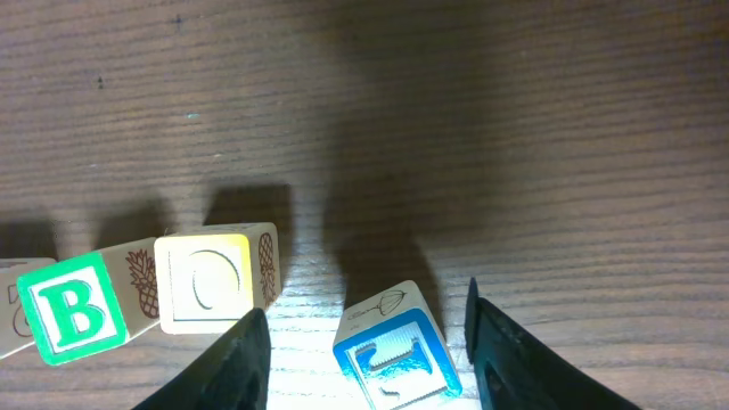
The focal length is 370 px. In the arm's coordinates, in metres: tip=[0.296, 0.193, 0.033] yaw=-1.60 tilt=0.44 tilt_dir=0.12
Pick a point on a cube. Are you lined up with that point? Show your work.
Cube: pixel (391, 352)
Spot straight below the gripper: (364, 321)
Error right in the picture ≈ 0.008 m
Error up in the picture ≈ -0.008 m
Picture right, in the arm's axes = (cos(yaw), sin(yaw)) = (cos(-1.60), sin(-1.60)) = (-0.029, -1.000)
Picture up, in the arm's axes = (-sin(yaw), cos(yaw)) = (1.000, -0.029)
Move = error right * picture right + error up * picture up = 0.008 * (-0.029, -1.000) + (-0.008) * (1.000, -0.029) = (-0.008, -0.008) m
Goal = tip + move = (0.296, 0.193) + (-0.008, -0.008) = (0.288, 0.185) m
Distance to move = sqrt((-0.008)^2 + (-0.008)^2) = 0.011 m
Lined up (within 0.02 m)? 0.011 < 0.02, so yes
